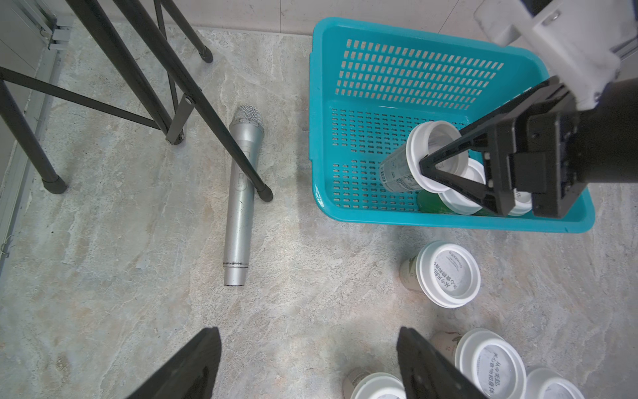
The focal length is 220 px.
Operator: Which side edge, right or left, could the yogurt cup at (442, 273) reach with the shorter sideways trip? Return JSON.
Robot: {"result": "right"}
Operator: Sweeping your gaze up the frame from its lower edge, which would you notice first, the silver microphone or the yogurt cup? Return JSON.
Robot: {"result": "the yogurt cup"}
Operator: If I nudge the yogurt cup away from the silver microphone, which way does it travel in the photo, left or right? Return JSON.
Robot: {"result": "right"}
